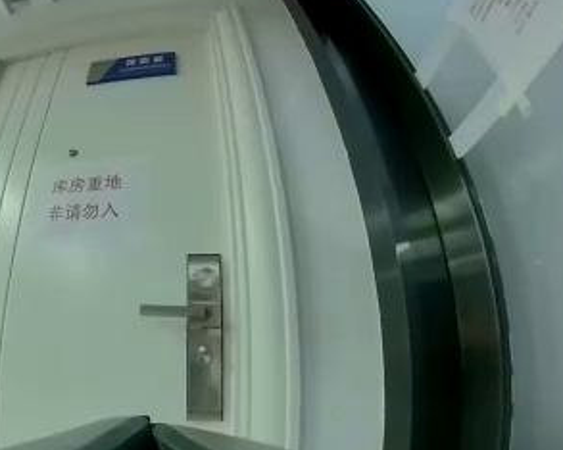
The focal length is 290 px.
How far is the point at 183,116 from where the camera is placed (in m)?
0.759

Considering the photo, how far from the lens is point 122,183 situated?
621mm

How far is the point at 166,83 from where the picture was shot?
31.69 inches

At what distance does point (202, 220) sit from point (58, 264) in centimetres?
34.5

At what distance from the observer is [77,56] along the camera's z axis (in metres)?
0.797

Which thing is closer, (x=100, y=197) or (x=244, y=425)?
(x=244, y=425)

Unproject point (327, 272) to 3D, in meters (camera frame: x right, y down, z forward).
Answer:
(0.098, 0.095, 0.630)

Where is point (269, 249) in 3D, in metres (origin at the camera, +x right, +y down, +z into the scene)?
(-0.022, 0.048, 0.598)

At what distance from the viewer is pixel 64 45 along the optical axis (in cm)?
79.8

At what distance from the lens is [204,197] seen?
2.176ft

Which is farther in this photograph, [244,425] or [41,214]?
[41,214]

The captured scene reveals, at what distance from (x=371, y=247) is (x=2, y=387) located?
871 mm

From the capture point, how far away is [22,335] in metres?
0.402

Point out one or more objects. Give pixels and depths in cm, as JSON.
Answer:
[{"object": "lock plate", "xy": [206, 337], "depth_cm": 52.4}]

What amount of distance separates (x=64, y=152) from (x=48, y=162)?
0.163ft

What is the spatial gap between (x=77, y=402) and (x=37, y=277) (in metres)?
0.295

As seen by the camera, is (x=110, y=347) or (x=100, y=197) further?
(x=100, y=197)

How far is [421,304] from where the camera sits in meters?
0.571
